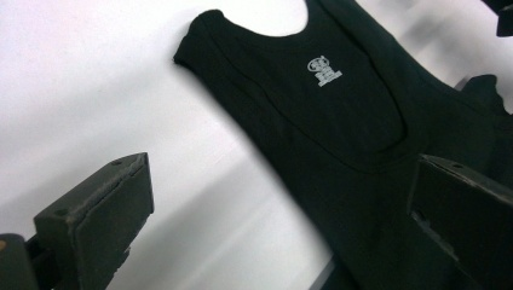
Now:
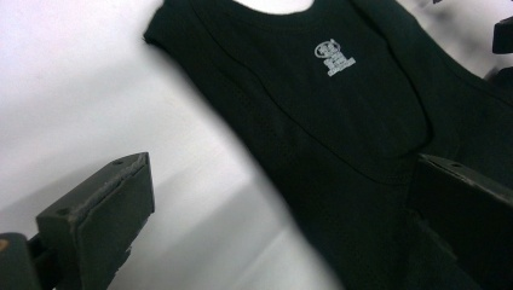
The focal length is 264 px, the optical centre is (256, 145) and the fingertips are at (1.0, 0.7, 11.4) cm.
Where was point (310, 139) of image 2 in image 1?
[304, 137]
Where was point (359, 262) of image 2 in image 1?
[343, 231]
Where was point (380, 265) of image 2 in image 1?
[360, 233]
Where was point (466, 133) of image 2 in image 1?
[435, 132]
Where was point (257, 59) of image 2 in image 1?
[261, 74]
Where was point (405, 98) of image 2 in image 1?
[384, 104]
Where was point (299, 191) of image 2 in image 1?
[295, 177]
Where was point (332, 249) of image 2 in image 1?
[321, 220]
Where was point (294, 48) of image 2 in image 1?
[291, 64]
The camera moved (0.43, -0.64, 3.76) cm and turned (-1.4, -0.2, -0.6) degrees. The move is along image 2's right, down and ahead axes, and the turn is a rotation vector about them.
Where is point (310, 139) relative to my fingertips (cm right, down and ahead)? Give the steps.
Same point in image 1: (304, 137)
Lens distortion: small
Corrected for the turn = (304, 137) rotated by (1.4, 0.2, 0.6) degrees = (305, 131)
Shift in y = 131 − 139 = -8 px, too small to triangulate
Estimated depth ≈ 14.6 cm
Right of the camera = (x − centre x) × depth / focal length = (310 − 256) × 14.6 / 264 = 3.0 cm
Down from the camera = (y − centre y) × depth / focal length = (139 − 145) × 14.6 / 264 = -0.3 cm
From the fingertips = (right, down, depth) − fingertips = (3.0, -0.3, 14.6) − (1.0, 0.7, 11.4) = (2.0, -1.0, 3.2) cm
If I closed now, would that point be between the fingertips? no
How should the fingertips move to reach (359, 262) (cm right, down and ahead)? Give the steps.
Same point in image 1: (343, 231)
Lens distortion: small
Corrected for the turn = (343, 231) rotated by (1.4, 0.2, 0.6) degrees = (342, 225)
Shift in y = 225 − 262 = -37 px
Pixels from centre = 225 − 145 = 80 px
Depth = (focal length × move down − pixels from centre × move ahead) / shift = (264 × (-0.64) − 80 × 3.76) / (-37) = (-168.96 − 300.8) / (-37) = -469.76 / (-37) = 12.7 cm
Right of the camera = (x − centre x) × depth / focal length = (359 − 256) × 12.7 / 264 = 5.0 cm
Down from the camera = (y − centre y) × depth / focal length = (262 − 145) × 12.7 / 264 = 5.6 cm
From the fingertips = (right, down, depth) − fingertips = (5.0, 5.6, 12.7) − (1.0, 0.7, 11.4) = (4.0, 4.9, 1.3) cm
If I closed now, would that point be between the fingertips? no
